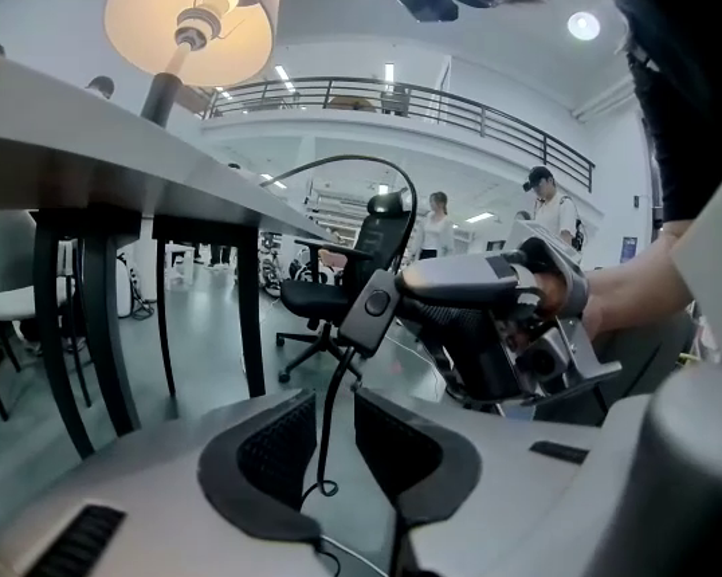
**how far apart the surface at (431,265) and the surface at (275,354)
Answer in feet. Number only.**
4.1

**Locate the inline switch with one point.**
(376,303)

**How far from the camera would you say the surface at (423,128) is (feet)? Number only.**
8.0

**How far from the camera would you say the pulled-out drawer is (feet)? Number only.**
No pulled-out drawer in view

